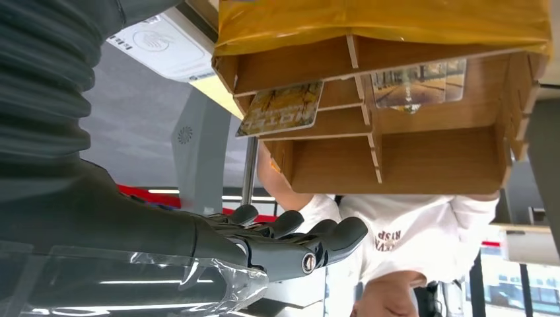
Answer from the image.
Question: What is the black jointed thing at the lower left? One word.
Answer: Hand

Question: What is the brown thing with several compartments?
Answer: It is an open organizer with dividers, like a small set of shelves.

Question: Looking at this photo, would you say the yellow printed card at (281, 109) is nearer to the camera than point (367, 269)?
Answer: yes

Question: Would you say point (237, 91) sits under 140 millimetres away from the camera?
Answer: no

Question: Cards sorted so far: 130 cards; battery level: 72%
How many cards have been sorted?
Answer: So far, 130 cards have been sorted.

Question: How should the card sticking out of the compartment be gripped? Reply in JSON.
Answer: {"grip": "pinch", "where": "protruding edge", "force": "gentle"}

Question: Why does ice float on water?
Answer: Ice floats because it is less dense than liquid water.

